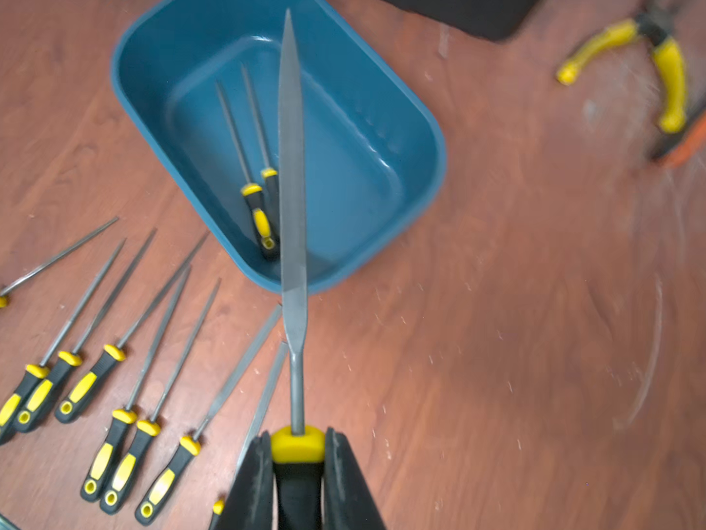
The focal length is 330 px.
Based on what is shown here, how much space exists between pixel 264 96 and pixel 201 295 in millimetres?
179

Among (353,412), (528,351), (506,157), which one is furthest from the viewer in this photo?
(506,157)

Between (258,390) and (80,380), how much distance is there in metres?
0.143

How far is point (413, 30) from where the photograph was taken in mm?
333

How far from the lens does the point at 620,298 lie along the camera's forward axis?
0.307 meters

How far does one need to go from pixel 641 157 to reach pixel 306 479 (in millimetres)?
395

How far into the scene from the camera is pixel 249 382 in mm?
250

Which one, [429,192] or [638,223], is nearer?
[429,192]

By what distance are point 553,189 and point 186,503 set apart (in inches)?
15.25

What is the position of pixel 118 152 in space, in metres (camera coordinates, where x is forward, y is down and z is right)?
(0.272, -0.095, -0.214)

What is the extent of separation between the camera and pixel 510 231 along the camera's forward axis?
1.005 feet

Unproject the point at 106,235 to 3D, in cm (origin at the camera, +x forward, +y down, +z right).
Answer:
(25.6, -2.4, -21.4)

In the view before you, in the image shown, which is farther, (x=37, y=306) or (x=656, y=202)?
(x=656, y=202)

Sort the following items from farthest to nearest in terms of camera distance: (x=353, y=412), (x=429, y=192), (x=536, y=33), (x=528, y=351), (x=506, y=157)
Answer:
(x=536, y=33)
(x=506, y=157)
(x=528, y=351)
(x=353, y=412)
(x=429, y=192)

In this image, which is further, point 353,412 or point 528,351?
point 528,351

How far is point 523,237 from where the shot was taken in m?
0.307

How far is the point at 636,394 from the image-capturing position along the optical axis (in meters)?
0.292

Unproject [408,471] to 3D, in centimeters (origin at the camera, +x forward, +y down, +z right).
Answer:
(25.6, 14.7, 4.0)

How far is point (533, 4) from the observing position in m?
0.310

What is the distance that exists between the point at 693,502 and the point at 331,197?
0.348m

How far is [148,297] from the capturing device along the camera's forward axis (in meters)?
0.251

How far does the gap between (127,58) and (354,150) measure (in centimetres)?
20.0

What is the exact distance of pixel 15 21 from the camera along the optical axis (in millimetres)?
285
